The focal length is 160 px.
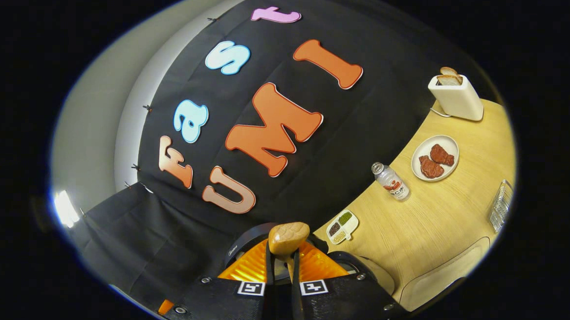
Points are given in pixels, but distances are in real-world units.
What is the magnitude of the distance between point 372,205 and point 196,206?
1.04 metres

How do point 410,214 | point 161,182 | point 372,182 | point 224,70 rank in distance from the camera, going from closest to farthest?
point 410,214, point 224,70, point 372,182, point 161,182

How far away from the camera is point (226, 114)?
65.1 centimetres

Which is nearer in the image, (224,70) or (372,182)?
(224,70)

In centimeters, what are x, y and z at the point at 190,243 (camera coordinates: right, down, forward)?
(-58.2, 57.8, 70.0)

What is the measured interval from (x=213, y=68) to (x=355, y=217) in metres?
1.02

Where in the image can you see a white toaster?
[455,95]

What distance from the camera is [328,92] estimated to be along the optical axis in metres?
0.57

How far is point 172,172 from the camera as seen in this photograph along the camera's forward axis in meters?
0.81

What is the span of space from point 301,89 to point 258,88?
17.8cm

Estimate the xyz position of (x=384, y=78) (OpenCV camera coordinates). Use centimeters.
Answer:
(44.1, -42.1, 49.4)

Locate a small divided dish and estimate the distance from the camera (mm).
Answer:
(342, 226), 611 mm

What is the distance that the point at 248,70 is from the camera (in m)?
0.57

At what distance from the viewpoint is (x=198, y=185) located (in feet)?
2.67

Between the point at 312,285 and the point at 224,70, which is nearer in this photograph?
the point at 312,285

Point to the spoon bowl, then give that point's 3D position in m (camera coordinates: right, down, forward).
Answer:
[288, 237], at (0.003, 0.063, 0.100)

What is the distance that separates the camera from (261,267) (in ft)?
0.27

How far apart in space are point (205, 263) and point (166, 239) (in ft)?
0.96

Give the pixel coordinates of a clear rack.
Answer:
(500, 205)

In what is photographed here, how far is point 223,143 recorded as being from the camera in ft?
2.29

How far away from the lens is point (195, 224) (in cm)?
86.2

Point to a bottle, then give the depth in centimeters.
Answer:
(391,181), 39.6 centimeters

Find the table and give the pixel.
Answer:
[435,224]
